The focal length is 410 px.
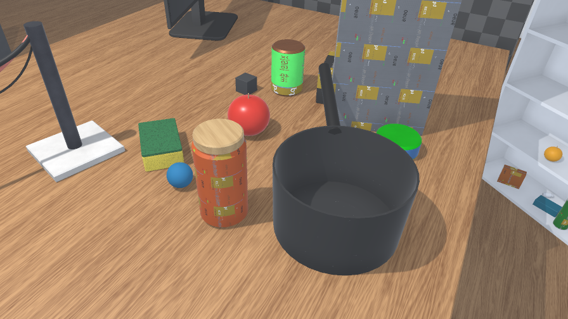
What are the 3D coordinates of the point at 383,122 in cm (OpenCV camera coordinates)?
(20.1, -7.5, 82.3)

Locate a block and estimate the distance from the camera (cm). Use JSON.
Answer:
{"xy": [246, 83], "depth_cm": 91.9}

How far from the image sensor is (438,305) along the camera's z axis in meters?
0.525

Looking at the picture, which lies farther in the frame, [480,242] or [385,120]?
[480,242]

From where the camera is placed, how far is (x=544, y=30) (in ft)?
4.864

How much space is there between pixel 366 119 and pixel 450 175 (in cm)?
19.4

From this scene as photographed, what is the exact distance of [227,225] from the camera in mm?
609

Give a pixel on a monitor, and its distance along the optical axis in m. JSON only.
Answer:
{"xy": [200, 21], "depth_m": 1.242}

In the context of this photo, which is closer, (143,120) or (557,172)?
(143,120)

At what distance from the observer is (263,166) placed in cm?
73.7

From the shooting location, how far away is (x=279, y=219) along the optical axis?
0.565 metres

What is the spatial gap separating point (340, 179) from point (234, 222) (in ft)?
0.664

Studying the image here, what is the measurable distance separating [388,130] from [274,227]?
317 millimetres

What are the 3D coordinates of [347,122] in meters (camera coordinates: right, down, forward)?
(0.129, -0.076, 0.833)

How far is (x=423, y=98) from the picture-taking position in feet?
2.561

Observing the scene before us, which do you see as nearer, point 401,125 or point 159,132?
point 159,132

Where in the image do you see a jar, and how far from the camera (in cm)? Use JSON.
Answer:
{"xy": [220, 171], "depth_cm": 54.4}

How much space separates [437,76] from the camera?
75.1cm

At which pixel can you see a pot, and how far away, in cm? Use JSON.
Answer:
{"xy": [341, 187], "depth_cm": 69.2}

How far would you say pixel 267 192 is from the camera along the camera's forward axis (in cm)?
68.2

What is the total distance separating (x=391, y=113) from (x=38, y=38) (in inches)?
24.34
